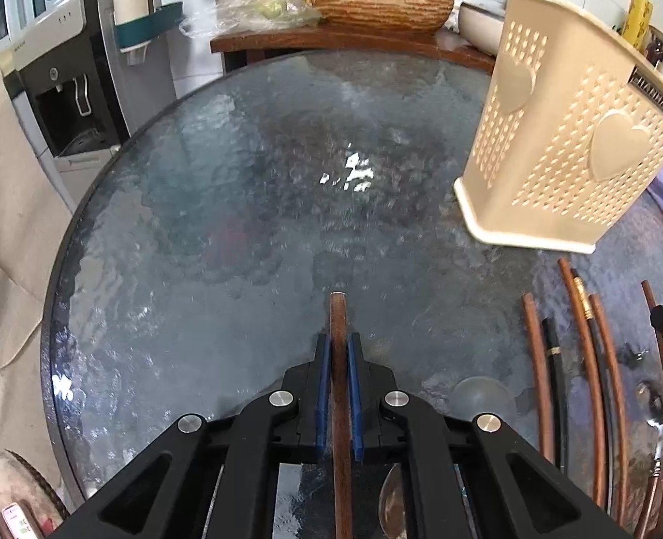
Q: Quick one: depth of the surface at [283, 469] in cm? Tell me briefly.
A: About 10.8 cm.
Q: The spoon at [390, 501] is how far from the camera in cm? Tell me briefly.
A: 9.3 cm from the camera.
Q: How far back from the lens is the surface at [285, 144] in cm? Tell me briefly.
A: Around 23.2 cm.
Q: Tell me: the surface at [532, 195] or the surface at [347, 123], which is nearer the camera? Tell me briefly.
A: It's the surface at [532, 195].
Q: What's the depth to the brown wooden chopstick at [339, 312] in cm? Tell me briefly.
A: The brown wooden chopstick at [339, 312] sits about 13.3 cm away.
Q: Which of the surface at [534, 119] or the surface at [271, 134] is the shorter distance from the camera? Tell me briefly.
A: The surface at [534, 119], it seems.
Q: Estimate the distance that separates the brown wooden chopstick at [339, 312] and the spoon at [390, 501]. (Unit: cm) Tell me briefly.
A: Best guess: 8.9 cm.
